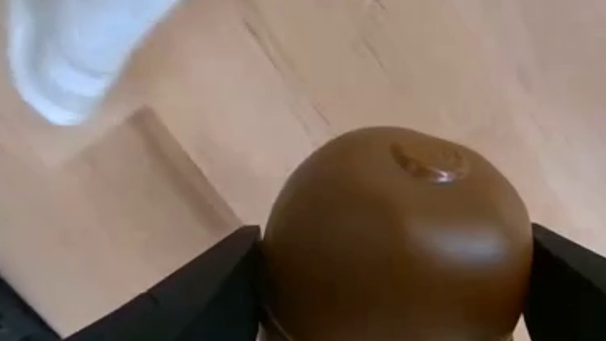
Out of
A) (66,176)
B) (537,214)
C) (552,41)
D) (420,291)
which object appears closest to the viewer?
(420,291)

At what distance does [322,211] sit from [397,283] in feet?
0.056

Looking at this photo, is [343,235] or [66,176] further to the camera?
[66,176]

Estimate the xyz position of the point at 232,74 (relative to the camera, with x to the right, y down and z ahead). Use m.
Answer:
(-0.019, -0.027, 0.146)

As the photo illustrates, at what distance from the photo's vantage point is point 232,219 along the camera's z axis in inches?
6.56

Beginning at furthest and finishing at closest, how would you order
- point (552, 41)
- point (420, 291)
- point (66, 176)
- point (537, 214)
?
point (66, 176) > point (537, 214) > point (552, 41) > point (420, 291)

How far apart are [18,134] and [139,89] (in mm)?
46

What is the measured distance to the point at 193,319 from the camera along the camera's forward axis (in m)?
0.070

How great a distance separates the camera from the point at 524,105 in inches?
5.25

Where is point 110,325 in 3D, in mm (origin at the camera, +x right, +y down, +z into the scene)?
(-24, 19, 68)

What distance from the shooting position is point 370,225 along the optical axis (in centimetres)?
8.3

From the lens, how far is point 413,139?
0.095 metres

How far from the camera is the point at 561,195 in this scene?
0.466 feet

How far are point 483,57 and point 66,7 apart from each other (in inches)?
3.91

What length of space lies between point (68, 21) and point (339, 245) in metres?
0.081

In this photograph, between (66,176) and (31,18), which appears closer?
(31,18)

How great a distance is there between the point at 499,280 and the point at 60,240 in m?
0.152

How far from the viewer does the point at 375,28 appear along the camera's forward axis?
0.436 ft

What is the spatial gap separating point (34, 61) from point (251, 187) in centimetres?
6.6

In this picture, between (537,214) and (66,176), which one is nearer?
(537,214)

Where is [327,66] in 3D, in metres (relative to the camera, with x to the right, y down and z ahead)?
(0.007, -0.028, 0.140)

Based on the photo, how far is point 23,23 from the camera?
138 mm

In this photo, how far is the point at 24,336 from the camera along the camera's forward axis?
200mm
